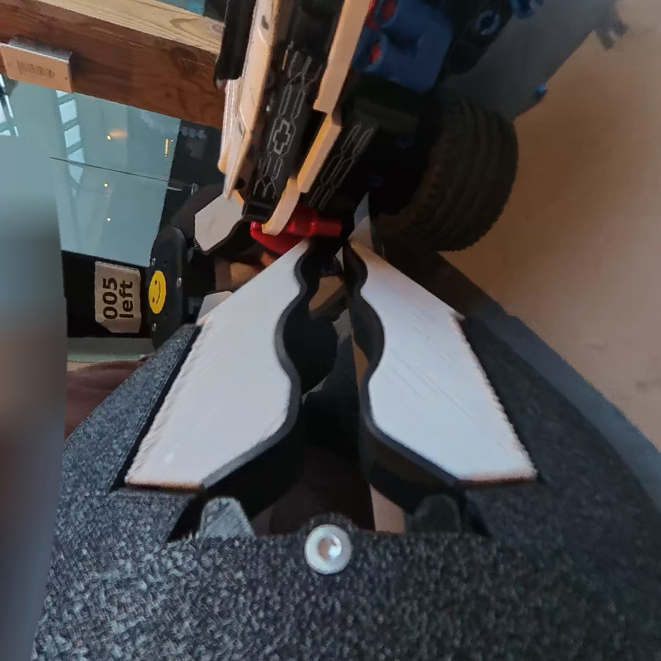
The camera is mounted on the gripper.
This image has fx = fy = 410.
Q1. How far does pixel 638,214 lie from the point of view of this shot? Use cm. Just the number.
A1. 7.5

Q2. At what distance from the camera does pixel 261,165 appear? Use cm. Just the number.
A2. 11.7

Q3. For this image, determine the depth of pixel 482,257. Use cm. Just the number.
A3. 11.4

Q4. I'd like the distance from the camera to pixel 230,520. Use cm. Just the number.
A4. 6.1

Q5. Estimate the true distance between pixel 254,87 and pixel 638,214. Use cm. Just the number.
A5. 9.2

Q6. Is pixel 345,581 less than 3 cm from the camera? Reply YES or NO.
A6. NO

